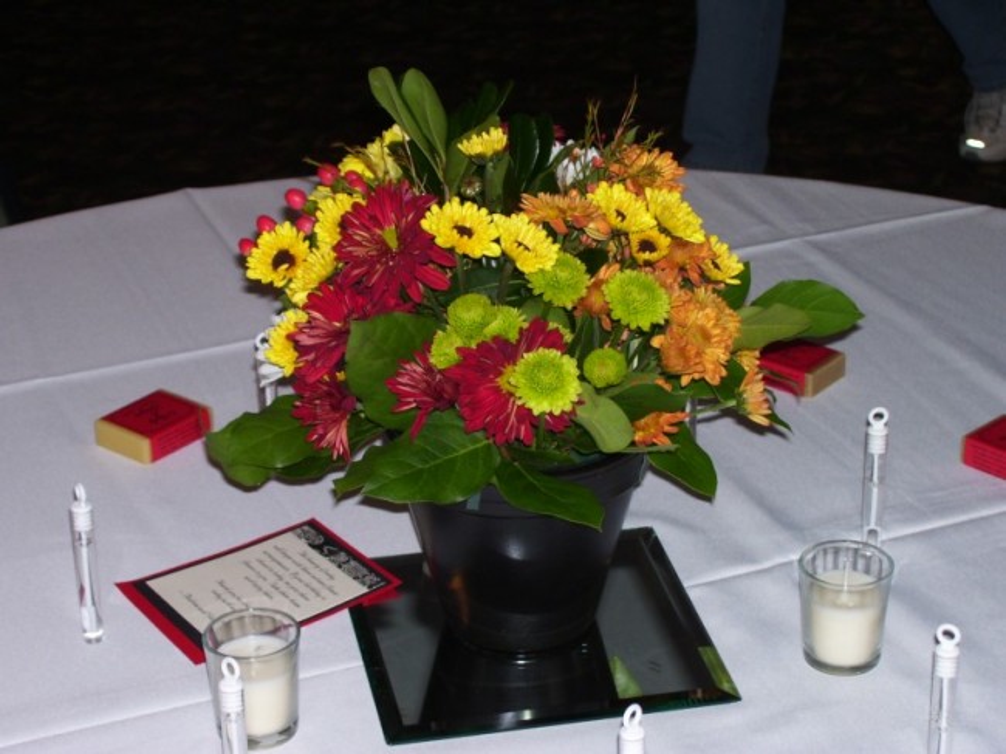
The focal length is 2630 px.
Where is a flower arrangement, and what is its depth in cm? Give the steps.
Location: (500, 315)
Opposite edges: (268, 333), (848, 301)
Apparent size = sqrt((848 - 268)^2 + (333 - 301)^2) = 581 px
Actual size: about 31.8 cm
Distance from the camera = focal length * actual size / apparent size = 2630 * 31.8 / 581 = 143.9 cm
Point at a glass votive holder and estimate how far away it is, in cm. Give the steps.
Location: (844, 604)
Opposite edges: (841, 674), (847, 541)
Apparent size = sqrt((847 - 841)^2 + (674 - 541)^2) = 133 px
Actual size: about 7.6 cm
Distance from the camera = focal length * actual size / apparent size = 2630 * 7.6 / 133 = 150.3 cm
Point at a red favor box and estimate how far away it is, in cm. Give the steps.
Location: (152, 426)
Opposite edges: (95, 437), (209, 415)
Apparent size = sqrt((209 - 95)^2 + (437 - 415)^2) = 116 px
Actual size: about 7.8 cm
Distance from the camera = focal length * actual size / apparent size = 2630 * 7.8 / 116 = 176.8 cm
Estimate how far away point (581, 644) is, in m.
1.545
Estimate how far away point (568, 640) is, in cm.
154.3
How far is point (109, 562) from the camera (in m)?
1.633
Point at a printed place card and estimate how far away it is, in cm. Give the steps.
Location: (260, 581)
Opposite edges: (136, 606), (375, 562)
Apparent size = sqrt((375 - 136)^2 + (606 - 562)^2) = 243 px
Actual size: about 14.8 cm
Distance from the camera = focal length * actual size / apparent size = 2630 * 14.8 / 243 = 160.2 cm
